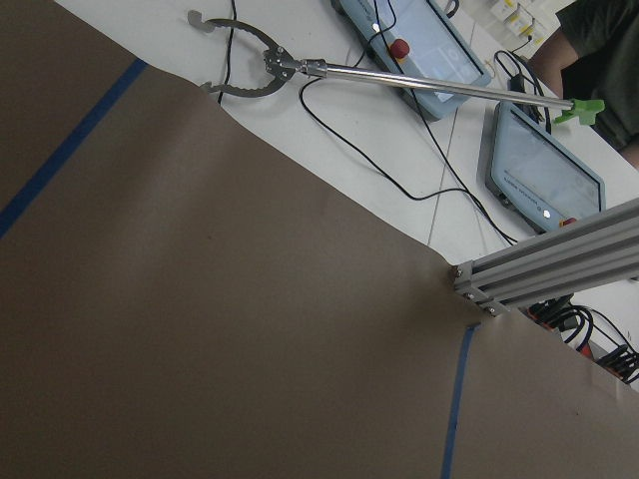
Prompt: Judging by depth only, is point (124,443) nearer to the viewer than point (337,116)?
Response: Yes.

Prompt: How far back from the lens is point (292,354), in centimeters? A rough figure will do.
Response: 37 cm.

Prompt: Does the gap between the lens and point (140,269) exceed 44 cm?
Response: No.

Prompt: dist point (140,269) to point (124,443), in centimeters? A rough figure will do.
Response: 11 cm.

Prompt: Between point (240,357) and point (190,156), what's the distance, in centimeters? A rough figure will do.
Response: 17 cm.

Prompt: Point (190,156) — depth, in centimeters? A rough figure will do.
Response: 38 cm.

